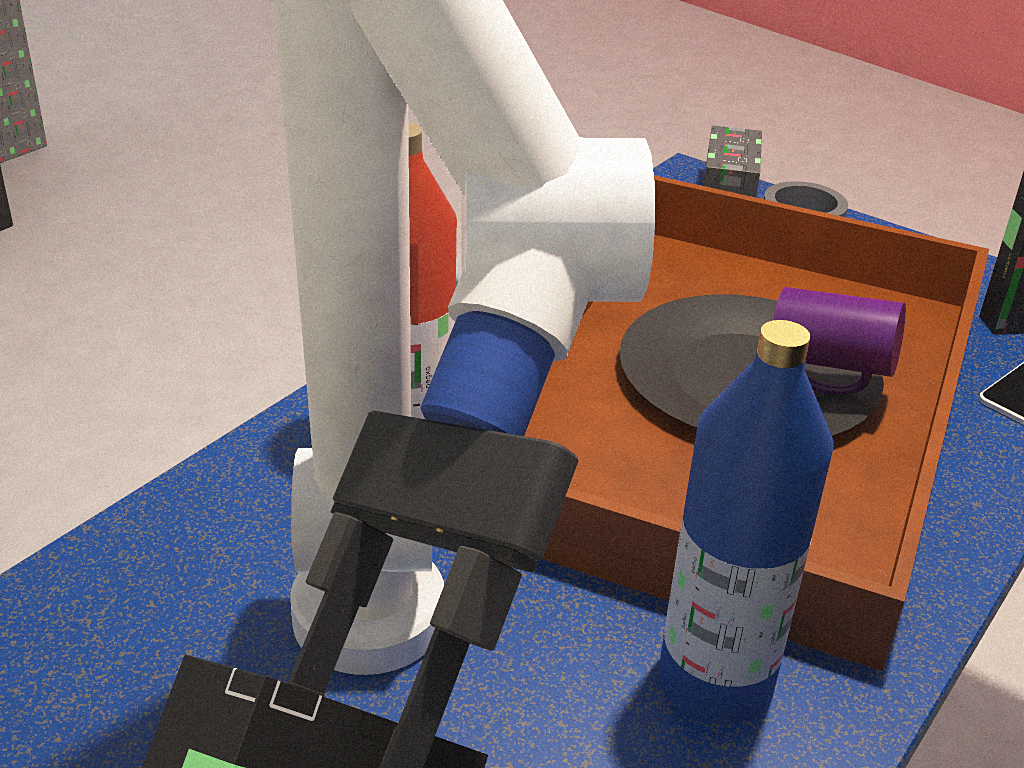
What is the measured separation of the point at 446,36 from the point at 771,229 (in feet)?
2.97

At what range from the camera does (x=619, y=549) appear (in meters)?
0.99

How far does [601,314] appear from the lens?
4.421 ft

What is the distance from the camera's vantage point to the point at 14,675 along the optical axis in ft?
2.97

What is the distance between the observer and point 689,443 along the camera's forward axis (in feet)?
3.82

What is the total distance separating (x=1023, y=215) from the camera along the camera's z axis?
1282mm

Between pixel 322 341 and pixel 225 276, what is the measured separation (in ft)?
7.60

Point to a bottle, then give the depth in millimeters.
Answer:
(745, 533), 792 millimeters

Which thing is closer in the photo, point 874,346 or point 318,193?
point 318,193

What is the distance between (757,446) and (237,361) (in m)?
2.07

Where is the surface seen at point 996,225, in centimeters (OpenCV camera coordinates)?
(133.3, -43.6, 337.6)

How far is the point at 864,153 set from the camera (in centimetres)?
373.4

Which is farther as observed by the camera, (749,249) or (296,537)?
(749,249)

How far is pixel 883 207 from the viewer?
11.281ft

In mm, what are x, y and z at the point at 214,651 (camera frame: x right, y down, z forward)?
(-226, 203, 933)

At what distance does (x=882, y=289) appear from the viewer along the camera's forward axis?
1.42 meters

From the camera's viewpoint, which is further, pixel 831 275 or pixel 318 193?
pixel 831 275

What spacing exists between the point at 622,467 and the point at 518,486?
0.55 m
